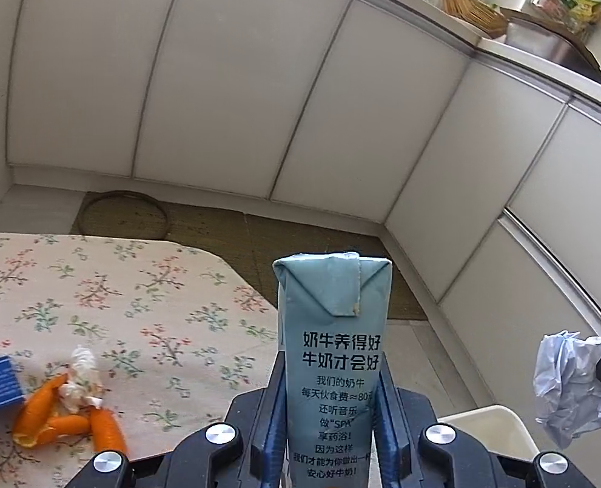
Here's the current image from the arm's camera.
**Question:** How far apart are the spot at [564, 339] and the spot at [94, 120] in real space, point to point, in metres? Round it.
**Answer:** 1.01 metres

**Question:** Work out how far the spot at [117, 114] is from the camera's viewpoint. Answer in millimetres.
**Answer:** 831 millimetres

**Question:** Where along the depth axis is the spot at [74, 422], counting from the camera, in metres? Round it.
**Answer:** 0.25 metres

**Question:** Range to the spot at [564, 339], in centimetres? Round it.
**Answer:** 19 centimetres

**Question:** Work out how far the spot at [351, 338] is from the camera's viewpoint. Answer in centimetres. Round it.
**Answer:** 9 centimetres

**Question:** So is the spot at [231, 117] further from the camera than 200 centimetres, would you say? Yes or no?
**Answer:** no

